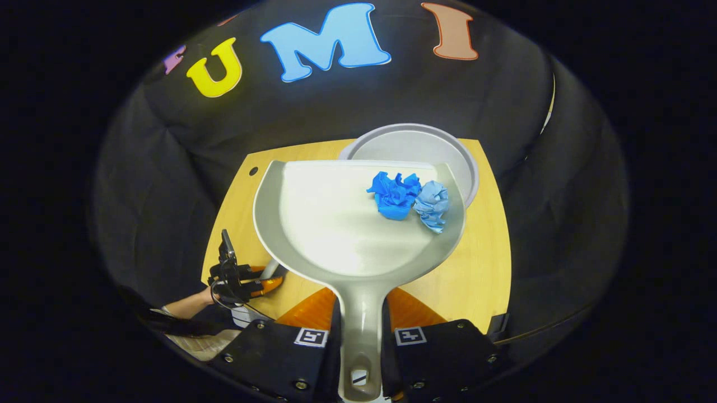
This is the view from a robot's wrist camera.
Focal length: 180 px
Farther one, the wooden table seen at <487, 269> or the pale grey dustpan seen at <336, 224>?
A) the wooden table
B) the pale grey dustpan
A) the wooden table
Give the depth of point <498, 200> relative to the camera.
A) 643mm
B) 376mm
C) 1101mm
B) 376mm
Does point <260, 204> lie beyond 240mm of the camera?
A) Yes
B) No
B) No
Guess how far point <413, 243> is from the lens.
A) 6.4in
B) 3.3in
A) 6.4in
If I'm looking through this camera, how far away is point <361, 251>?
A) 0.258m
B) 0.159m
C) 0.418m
B) 0.159m
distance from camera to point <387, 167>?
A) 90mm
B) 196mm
B) 196mm
